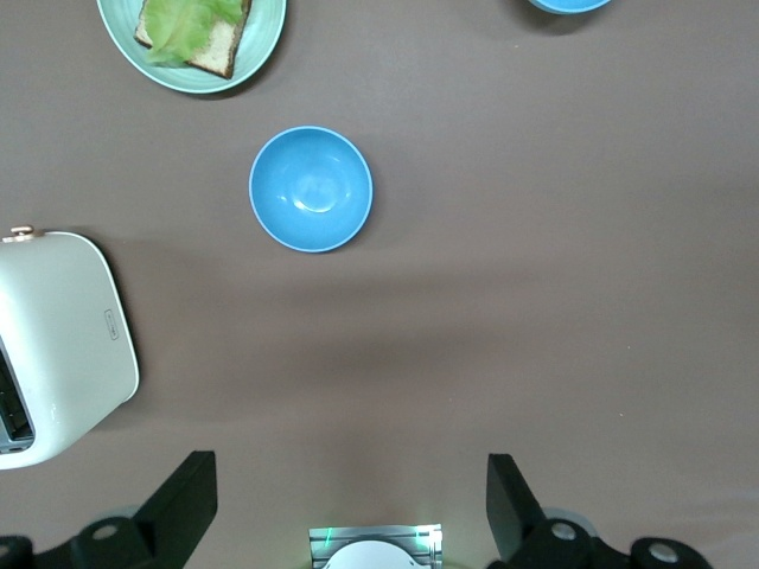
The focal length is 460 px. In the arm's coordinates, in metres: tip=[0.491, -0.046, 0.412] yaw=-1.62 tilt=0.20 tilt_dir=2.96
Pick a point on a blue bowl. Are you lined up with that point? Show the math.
Blue bowl: pixel (310, 177)
Going straight down, the gripper lands at: (382, 244)
Error right in the picture ≈ -0.082 m
Error up in the picture ≈ 0.083 m
Picture right, in the arm's axes = (cos(yaw), sin(yaw)) = (cos(-1.62), sin(-1.62)) = (-0.049, -0.999)
Picture up, in the arm's axes = (-sin(yaw), cos(yaw)) = (0.999, -0.049)
Move = error right × picture right + error up × picture up = -0.082 × (-0.049, -0.999) + 0.083 × (0.999, -0.049) = (0.087, 0.078) m
New position = tip + move = (0.491, -0.046) + (0.087, 0.078) = (0.578, 0.032) m
Distance to move = √(0.087² + 0.078²) = 0.117 m
Lined up (within 0.02 m)? 0.117 ≥ 0.02, so no
